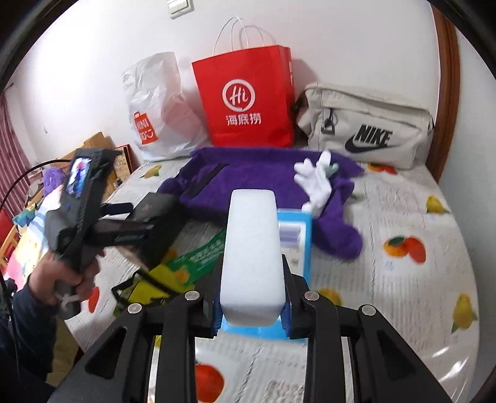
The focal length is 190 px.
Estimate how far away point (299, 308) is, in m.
0.07
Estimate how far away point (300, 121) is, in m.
0.43
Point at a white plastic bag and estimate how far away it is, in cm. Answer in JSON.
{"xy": [169, 130], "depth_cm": 45.2}
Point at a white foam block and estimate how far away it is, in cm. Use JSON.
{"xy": [252, 284], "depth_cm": 8.2}
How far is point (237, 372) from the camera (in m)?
0.15
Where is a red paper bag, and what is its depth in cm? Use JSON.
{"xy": [247, 91], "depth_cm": 39.0}
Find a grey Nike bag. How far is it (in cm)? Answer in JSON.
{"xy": [365, 125], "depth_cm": 33.8}
